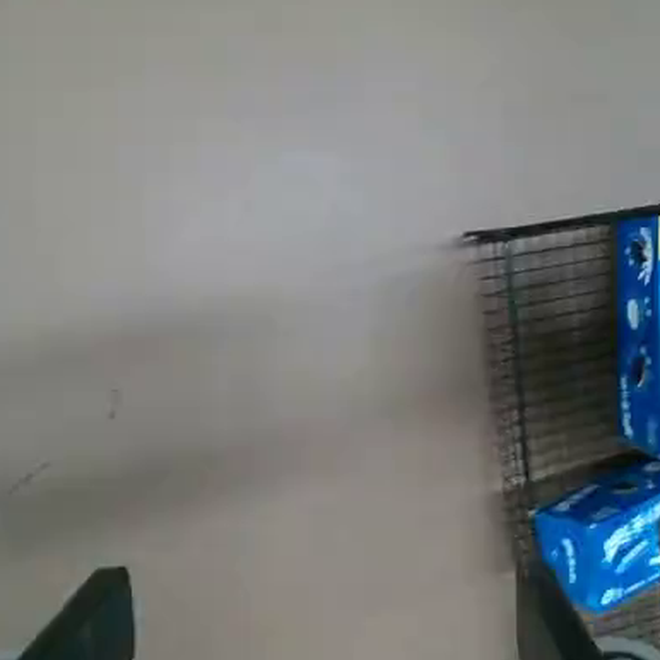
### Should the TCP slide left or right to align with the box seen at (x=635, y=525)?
Right

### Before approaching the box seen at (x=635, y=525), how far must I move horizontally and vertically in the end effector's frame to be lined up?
18.0 centimetres right, 9.5 centimetres down

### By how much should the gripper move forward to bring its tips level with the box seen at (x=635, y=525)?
Approx. 25.9 centimetres

